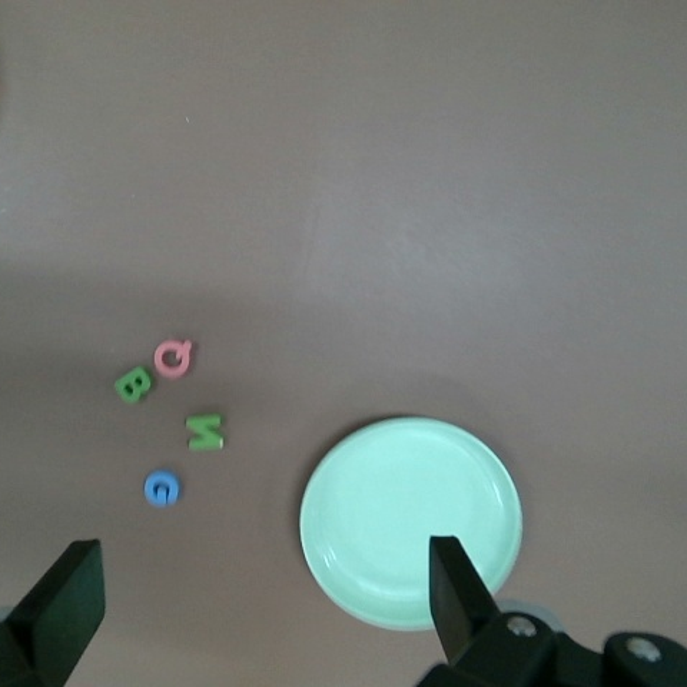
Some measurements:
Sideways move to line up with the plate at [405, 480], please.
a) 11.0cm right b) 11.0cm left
a) 11.0cm right
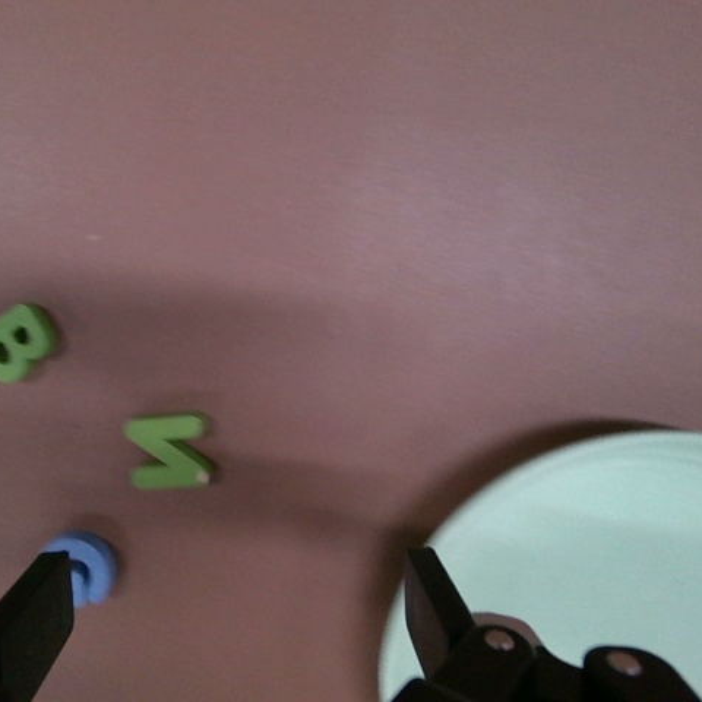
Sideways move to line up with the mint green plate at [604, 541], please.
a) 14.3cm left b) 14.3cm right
b) 14.3cm right
